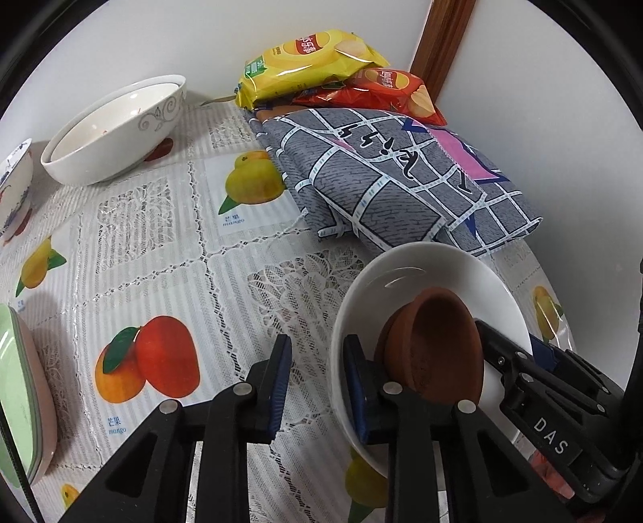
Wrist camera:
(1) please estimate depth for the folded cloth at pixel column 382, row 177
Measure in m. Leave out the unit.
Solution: 0.135
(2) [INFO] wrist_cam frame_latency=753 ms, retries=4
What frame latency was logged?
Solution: 753 ms
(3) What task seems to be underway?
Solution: The grippers seem to be handling the brown bowl and the white bowl it sits in, either placing it or taking it out.
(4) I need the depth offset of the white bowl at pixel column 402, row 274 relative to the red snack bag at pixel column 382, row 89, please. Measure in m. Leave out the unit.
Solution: -0.119
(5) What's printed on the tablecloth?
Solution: It has colourful fruit with green leaves over a pale, lace-like background.
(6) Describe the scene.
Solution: A table with a patterned cover holds several bowls, some dishes, a folded grey cloth and two snack packets. Black gripper jaws reach in from the bottom and right, near a white bowl with a brown bowl inside it. Pale walls stand behind the table.
